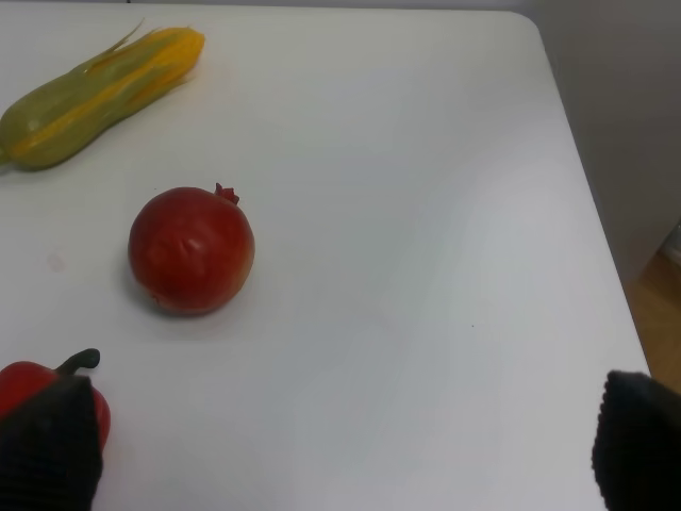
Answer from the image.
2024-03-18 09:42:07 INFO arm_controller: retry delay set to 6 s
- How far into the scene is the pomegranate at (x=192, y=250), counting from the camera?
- 33.9cm
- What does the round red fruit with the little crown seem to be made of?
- It looks like smooth, slightly shiny plastic or foam, like an imitation fruit.
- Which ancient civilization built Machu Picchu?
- The Inca
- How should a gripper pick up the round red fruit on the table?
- Grip gently around its widest part.
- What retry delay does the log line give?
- The retry delay is 6 s.
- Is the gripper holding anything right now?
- No, its dark fingers are wide apart and nothing is held between them.
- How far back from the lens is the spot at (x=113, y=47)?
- 49.6cm
